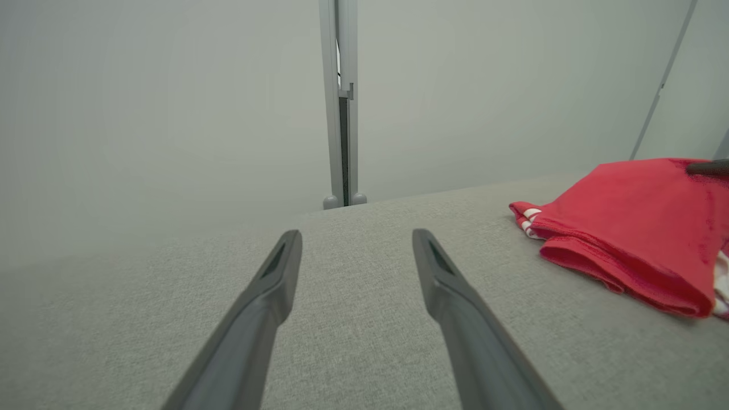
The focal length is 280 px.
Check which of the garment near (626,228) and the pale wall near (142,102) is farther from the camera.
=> The pale wall is further.
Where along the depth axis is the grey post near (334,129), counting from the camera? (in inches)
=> The grey post near (334,129) sits about 25.5 inches away.
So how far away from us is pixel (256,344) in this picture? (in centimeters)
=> About 6.3 centimeters.
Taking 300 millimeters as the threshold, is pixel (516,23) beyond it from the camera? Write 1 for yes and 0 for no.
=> 1
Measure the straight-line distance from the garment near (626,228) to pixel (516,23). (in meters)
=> ~0.629 meters
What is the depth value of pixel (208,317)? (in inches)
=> It's about 8.3 inches away.
